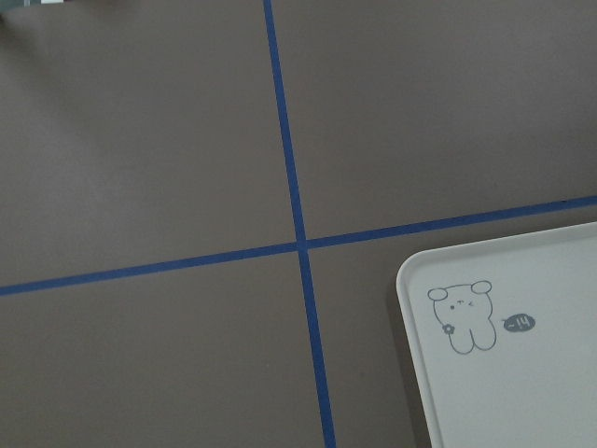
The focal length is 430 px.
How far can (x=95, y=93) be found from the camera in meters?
0.530

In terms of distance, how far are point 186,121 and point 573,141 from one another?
422 mm

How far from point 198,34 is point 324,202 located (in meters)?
0.280

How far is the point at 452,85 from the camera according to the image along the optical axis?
19.14 inches

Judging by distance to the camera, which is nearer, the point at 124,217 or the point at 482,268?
the point at 482,268

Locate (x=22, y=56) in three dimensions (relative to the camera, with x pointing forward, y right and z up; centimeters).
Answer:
(56.1, -35.9, 22.1)

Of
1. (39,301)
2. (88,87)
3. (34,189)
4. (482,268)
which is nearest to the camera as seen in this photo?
(482,268)

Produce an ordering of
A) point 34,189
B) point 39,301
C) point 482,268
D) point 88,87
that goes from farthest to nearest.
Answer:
1. point 88,87
2. point 34,189
3. point 39,301
4. point 482,268

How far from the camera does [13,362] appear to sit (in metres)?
0.432

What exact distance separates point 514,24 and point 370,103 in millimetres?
197

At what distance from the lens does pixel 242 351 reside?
41.5 centimetres

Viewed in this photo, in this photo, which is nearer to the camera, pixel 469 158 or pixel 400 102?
pixel 469 158

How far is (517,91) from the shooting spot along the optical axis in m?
0.476

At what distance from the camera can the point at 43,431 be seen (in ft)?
1.338

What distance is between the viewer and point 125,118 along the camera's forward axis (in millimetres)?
514

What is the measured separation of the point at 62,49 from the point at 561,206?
2.021 feet

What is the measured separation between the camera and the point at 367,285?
0.423 m

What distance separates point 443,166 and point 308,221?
0.153m

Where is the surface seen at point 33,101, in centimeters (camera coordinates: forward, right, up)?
(53.6, -33.0, 15.5)

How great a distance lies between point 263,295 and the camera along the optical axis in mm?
430

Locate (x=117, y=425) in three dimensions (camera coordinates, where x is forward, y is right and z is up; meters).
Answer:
(0.404, -0.170, -0.185)

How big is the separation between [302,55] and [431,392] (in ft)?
1.290
